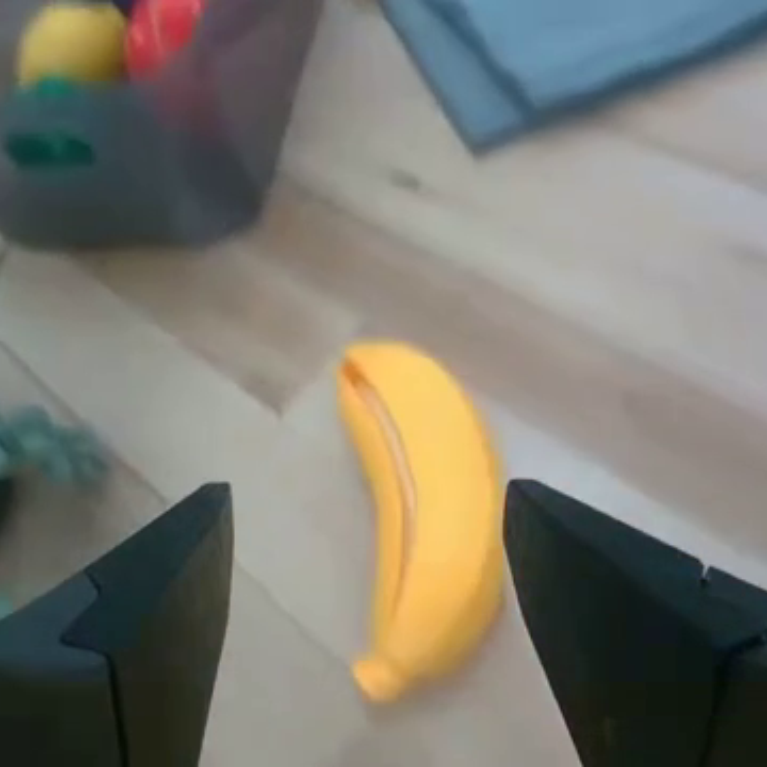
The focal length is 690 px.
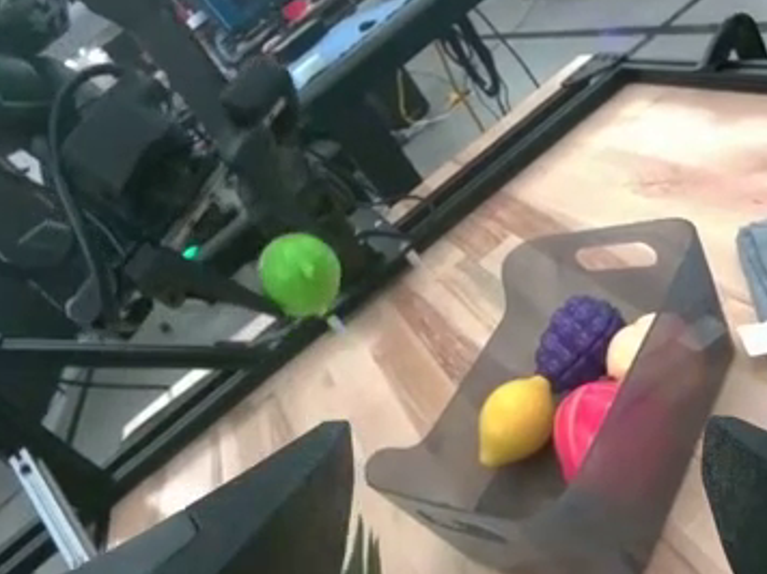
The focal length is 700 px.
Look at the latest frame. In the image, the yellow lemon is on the right.
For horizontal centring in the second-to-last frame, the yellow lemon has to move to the right.
